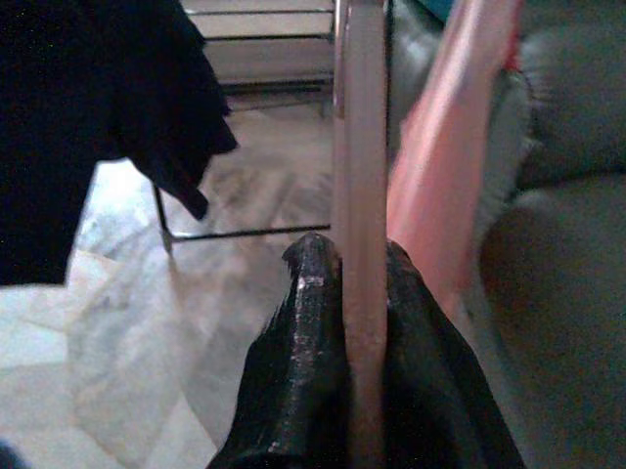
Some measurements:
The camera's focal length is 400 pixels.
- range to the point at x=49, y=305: 0.892 meters
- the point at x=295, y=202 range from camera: 1.126 meters
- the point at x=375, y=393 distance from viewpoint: 0.061 meters
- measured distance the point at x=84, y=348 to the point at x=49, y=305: 0.157 meters
